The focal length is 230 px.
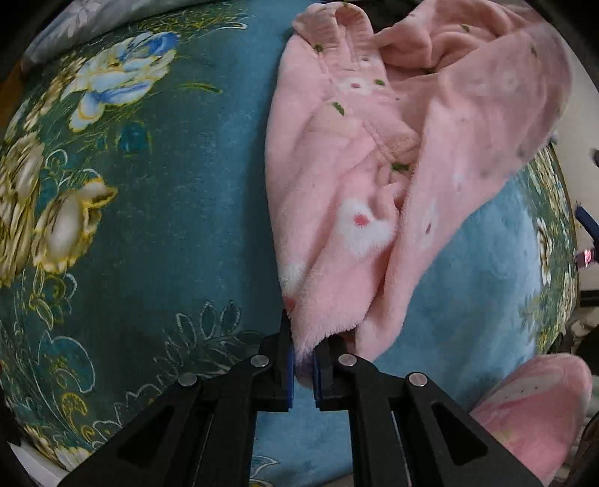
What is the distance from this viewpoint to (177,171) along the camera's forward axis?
15.5 cm

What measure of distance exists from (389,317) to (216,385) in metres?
0.085

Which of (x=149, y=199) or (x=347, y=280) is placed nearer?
(x=347, y=280)

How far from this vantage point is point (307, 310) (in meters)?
0.102

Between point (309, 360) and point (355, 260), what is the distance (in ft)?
0.169

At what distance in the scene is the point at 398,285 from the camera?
107 mm

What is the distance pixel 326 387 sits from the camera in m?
0.073

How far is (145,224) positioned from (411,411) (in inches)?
7.70

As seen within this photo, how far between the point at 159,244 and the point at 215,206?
0.052m

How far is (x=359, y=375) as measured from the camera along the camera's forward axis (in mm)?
74

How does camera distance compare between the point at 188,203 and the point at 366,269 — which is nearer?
the point at 366,269

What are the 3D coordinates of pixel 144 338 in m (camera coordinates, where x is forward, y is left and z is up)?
(0.140, 0.118, -0.063)

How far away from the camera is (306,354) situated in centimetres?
9.7

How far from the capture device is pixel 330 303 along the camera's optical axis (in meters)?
0.104

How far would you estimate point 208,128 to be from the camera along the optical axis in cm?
16.0

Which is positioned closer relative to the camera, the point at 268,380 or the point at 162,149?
the point at 268,380

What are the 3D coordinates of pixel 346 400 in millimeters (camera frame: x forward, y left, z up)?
(71, -17, -52)

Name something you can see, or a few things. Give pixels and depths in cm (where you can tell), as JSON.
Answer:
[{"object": "teal floral bedspread", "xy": [157, 210], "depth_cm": 15.1}, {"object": "pink fleece garment", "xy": [374, 157]}]
